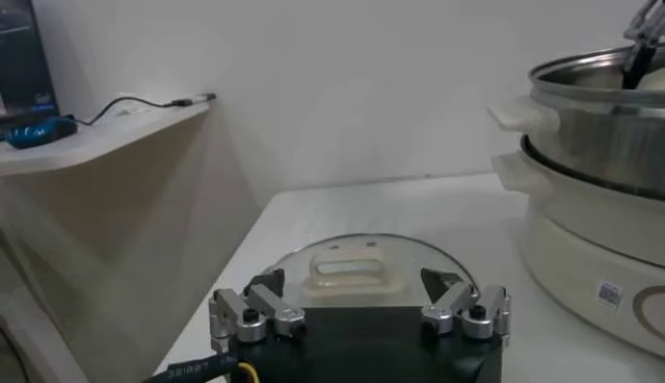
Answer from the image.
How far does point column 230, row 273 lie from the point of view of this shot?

Around 48.9 cm

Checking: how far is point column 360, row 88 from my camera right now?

Around 63.2 cm

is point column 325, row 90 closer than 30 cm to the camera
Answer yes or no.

No

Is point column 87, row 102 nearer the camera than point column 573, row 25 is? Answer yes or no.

No

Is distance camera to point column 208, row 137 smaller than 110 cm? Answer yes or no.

Yes

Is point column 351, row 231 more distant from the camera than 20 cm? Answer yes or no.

Yes

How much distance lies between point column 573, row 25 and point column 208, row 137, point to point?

Around 68.8 cm

